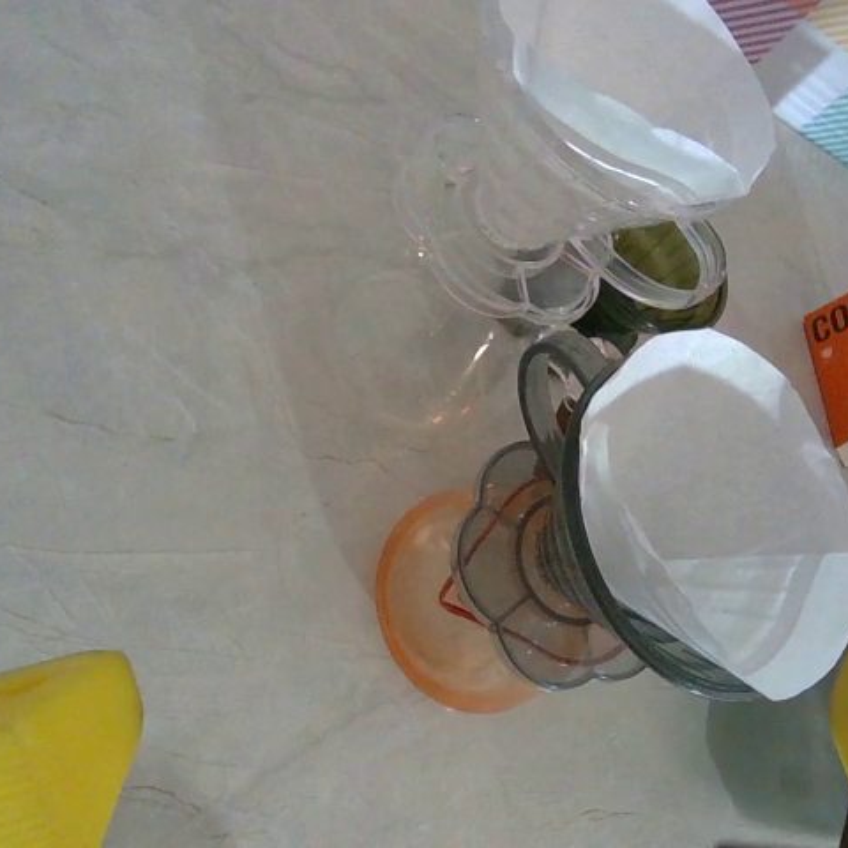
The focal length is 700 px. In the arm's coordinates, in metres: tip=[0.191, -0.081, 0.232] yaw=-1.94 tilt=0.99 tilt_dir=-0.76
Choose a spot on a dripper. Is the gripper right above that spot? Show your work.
Dripper: at (564, 469)
Spot straight below the gripper: (200, 722)
Error right in the image ≈ 0.055 m
Error up in the image ≈ 0.060 m
Image right, in the arm's axes = (cos(yaw), sin(yaw)) = (cos(-1.94), sin(-1.94)) = (-0.361, -0.933)
Image up, in the arm's axes = (-sin(yaw), cos(yaw)) = (0.933, -0.361)
Move = error right · image right + error up · image up = 0.055 · (-0.361, -0.933) + 0.060 · (0.933, -0.361) = (0.036, -0.073) m
Goal = tip + move = (0.191, -0.081) + (0.036, -0.073) = (0.227, -0.154) m
Distance to move = √(0.036² + (-0.073)²) = 0.081 m
Lined up (within 0.02 m)? 0.081 ≥ 0.02, so no
